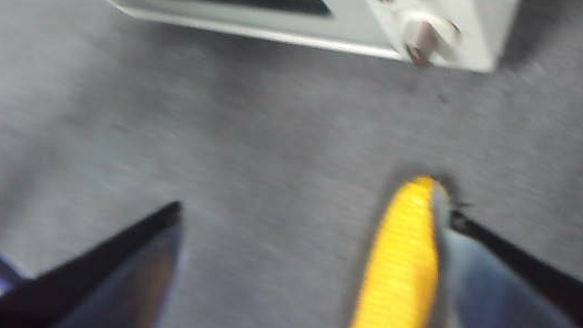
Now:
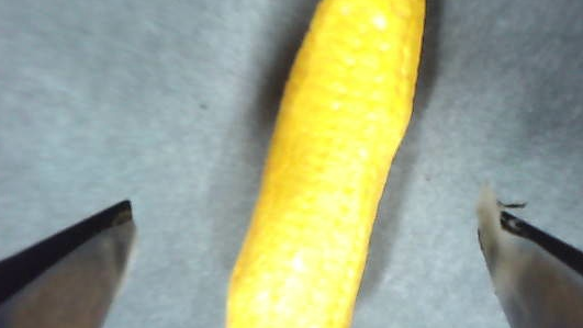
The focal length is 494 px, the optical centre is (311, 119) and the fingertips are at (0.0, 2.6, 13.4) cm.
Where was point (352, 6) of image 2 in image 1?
[406, 196]
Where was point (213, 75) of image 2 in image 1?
[346, 241]
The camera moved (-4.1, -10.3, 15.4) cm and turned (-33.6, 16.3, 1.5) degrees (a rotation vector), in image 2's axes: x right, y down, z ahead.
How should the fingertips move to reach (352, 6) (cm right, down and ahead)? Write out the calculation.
Match in image 1: (406, 196)
Lens distortion: small
Without the rotation = (406, 196) rotated by (33.6, -16.3, -1.5) degrees = (260, -111)
Parallax in y = -111 − 6 = -117 px
Pixels from centre = -111 − 119 = -230 px
Depth = (focal length × move down − pixels from centre × move ahead) ÷ parallax = (494 × (-10.3) − (-230) × 15.4) ÷ (-117) = (-5088.2 − (-3542)) ÷ (-117) = -1546.2 ÷ (-117) = 13.2 cm
Right of the camera = (x − centre x) × depth ÷ focal length = (352 − 311) × 13.2 ÷ 494 = 1.1 cm
Down from the camera = (y − centre y) × depth ÷ focal length = (6 − 119) × 13.2 ÷ 494 = -3.0 cm
From the fingertips = (right, down, depth) − fingertips = (1.1, -3.0, 13.2) − (0.0, 2.6, 13.4) = (1.1, -5.6, -0.2) cm
If I closed now, would that point be between the fingertips? no
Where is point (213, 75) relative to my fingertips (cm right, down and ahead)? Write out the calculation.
Match in image 1: (346, 241)
Lens distortion: small
Without the rotation = (346, 241) rotated by (33.6, -16.3, -1.5) degrees = (198, -60)
Parallax in y = -60 − 75 = -135 px
Pixels from centre = -60 − 119 = -179 px
Depth = (focal length × move down − pixels from centre × move ahead) ÷ parallax = (494 × (-10.3) − (-179) × 15.4) ÷ (-135) = (-5088.2 − (-2756.6)) ÷ (-135) = -2331.6 ÷ (-135) = 17.3 cm
Right of the camera = (x − centre x) × depth ÷ focal length = (213 − 311) × 17.3 ÷ 494 = -3.4 cm
Down from the camera = (y − centre y) × depth ÷ focal length = (75 − 119) × 17.3 ÷ 494 = -1.5 cm
From the fingertips = (right, down, depth) − fingertips = (-3.4, -1.5, 17.3) − (0.0, 2.6, 13.4) = (-3.4, -4.1, 3.9) cm
If I closed now, would that point be between the fingertips? no
